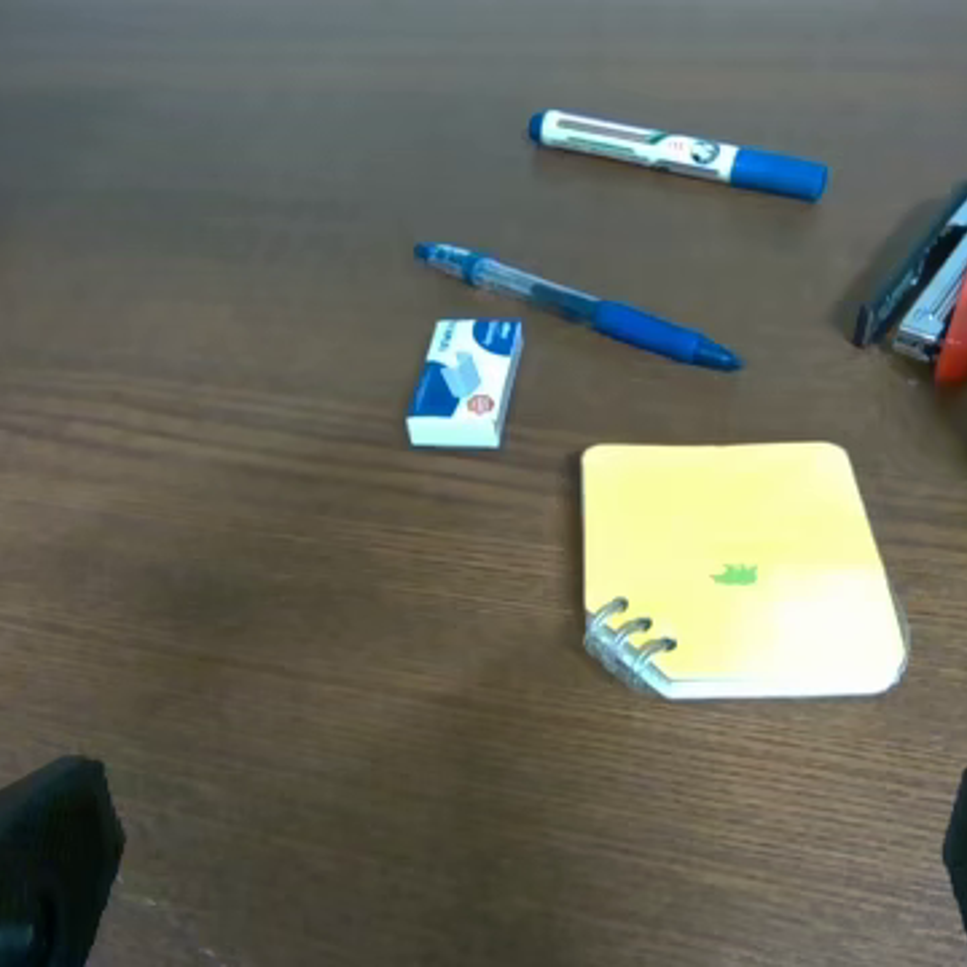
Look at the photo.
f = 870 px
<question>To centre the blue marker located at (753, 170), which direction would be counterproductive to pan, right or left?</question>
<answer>left</answer>
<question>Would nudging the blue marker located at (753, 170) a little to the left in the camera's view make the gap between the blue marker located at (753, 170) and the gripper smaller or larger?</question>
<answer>smaller</answer>
